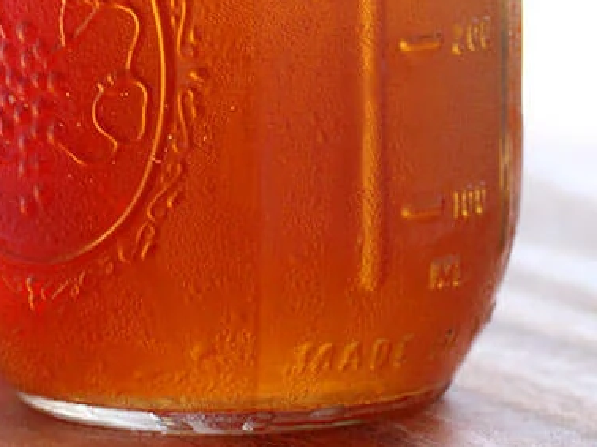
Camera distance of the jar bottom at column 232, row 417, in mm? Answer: 467 mm
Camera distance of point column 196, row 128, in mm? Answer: 455 mm
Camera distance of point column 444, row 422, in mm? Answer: 476 mm
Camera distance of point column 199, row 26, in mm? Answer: 454 mm
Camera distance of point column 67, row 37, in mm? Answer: 461 mm
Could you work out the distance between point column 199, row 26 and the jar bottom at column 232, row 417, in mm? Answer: 55 mm
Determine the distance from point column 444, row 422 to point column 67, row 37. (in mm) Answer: 76 mm
